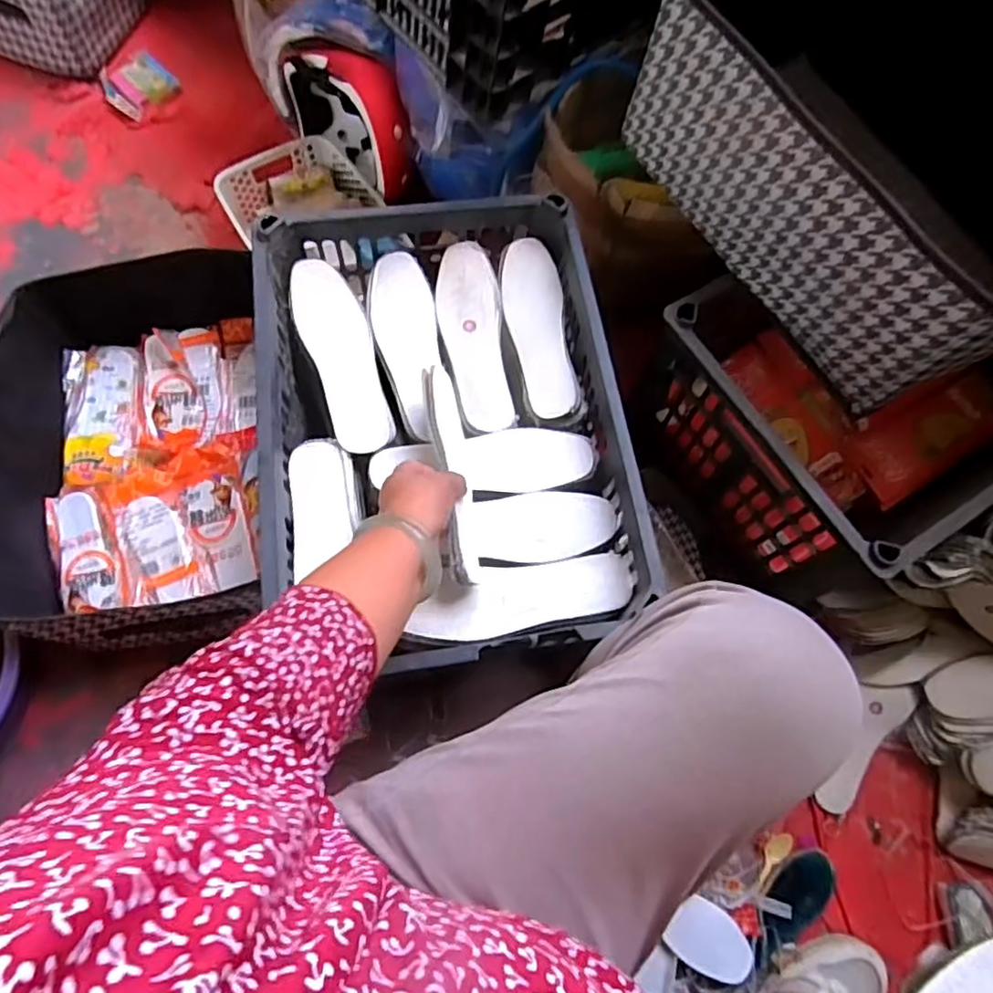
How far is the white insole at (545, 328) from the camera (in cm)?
71.8
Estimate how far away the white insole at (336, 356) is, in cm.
69.1
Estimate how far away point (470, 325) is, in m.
0.704
